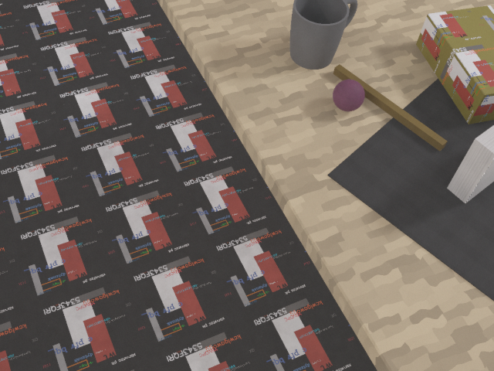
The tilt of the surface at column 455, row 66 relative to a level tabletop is 90°.
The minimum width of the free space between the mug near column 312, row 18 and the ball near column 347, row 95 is 1.9 inches.
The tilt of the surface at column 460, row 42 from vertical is 90°.
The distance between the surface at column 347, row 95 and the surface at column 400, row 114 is 2.9 inches.
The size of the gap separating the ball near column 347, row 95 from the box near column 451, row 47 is 4.8 inches.
